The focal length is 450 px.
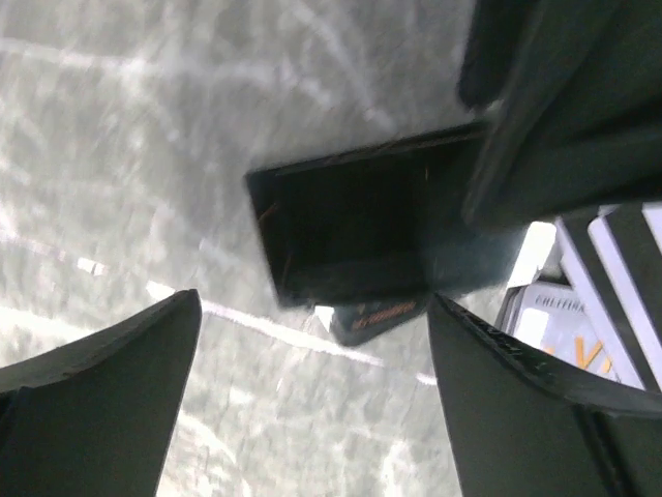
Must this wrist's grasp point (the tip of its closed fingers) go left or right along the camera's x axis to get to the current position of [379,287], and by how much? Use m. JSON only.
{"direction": "right", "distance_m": 0.024}

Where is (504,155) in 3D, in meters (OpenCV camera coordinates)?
(0.035, -0.019, 0.091)

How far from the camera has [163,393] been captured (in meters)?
0.12

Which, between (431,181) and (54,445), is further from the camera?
(431,181)

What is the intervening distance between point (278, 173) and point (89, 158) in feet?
0.24

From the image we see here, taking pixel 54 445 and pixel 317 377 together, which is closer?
pixel 54 445

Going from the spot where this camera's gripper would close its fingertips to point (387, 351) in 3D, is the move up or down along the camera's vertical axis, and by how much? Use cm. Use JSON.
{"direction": "down", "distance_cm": 2.4}

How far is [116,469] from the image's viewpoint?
0.307 ft

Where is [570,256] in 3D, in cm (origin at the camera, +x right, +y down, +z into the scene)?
(8.5, 0.3, 15.8)

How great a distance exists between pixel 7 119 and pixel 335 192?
0.12 m

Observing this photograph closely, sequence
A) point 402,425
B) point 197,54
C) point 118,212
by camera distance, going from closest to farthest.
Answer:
point 197,54, point 118,212, point 402,425

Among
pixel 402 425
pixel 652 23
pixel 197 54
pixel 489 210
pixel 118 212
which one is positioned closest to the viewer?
pixel 652 23

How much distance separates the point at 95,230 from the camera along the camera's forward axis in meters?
0.17

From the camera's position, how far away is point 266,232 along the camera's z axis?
0.532 ft

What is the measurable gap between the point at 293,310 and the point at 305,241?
0.03 m

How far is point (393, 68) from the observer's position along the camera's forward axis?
0.481ft

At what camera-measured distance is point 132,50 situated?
0.492 feet

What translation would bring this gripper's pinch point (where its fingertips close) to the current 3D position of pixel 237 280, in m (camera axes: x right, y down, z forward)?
(-0.031, -0.006, 0.026)

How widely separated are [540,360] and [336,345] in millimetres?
103

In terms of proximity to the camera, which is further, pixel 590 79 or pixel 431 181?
pixel 431 181

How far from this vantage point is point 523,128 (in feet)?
0.27

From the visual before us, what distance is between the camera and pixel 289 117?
15.4cm

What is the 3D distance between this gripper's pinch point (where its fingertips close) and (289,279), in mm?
21

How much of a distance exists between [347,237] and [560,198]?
75 mm

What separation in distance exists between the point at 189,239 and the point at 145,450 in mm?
83

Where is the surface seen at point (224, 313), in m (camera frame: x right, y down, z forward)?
(-0.043, 0.026, 0.181)

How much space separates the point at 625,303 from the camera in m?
0.16
